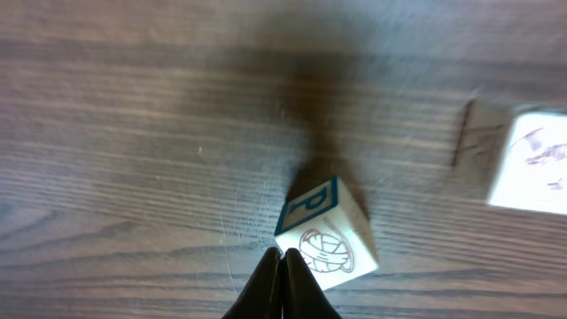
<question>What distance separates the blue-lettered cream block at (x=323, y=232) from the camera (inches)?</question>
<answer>Approximately 4.2 inches.</answer>
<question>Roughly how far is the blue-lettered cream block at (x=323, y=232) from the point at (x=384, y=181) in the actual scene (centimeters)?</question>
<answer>Approximately 4.0 centimeters.</answer>
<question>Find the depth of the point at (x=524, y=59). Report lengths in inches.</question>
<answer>Approximately 4.1 inches.</answer>
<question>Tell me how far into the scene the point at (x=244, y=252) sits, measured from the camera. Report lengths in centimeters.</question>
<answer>Approximately 15.1 centimeters.</answer>
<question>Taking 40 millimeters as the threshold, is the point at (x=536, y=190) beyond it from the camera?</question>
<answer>Yes.</answer>
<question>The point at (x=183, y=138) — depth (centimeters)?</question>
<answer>Approximately 13.5 centimeters.</answer>
